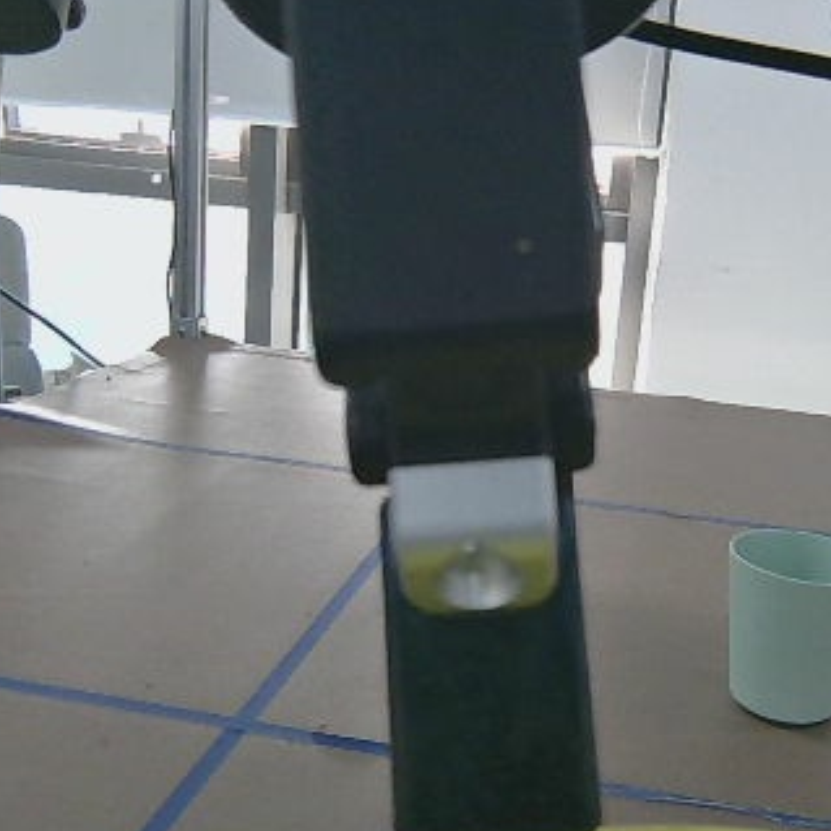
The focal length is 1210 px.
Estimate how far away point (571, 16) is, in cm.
10.4
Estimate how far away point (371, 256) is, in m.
0.100
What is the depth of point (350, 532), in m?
0.844
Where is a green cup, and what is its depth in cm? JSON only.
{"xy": [803, 584], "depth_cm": 59.8}
